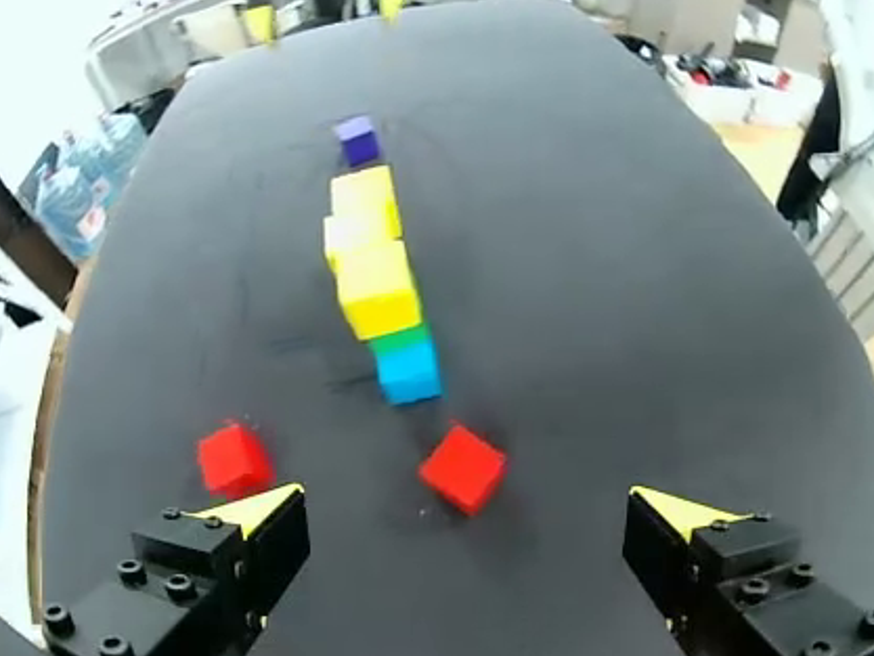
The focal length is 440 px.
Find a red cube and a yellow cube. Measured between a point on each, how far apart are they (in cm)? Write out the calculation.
Red cube: at (466, 470), depth ≈ 20.4 cm
Yellow cube: at (376, 292), depth ≈ 18.5 cm
Offset in the image plane ≈ 9.2 cm
Depth offset = 20.4 - 18.5 = 1.9 cm
Total distance = √(offset in the image plane² + depth offset²) = √(9.2² + 1.9²) = 9.4 cm
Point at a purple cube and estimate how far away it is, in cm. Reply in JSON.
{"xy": [357, 139], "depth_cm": 35.3}
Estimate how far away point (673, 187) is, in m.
0.34
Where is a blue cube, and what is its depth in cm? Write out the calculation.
Pixel: (409, 369)
Edge pixels: (380, 380), (437, 365)
Span in pixels = √((437 - 380)² + (380 - 365)²) = 59 px
Real span ≈ 3.1 cm
Distance from the camera = focal length × real span / span in pixels = 440 × 3.1 / 59 = 23.1 cm
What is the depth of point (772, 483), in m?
0.21
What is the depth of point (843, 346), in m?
0.25
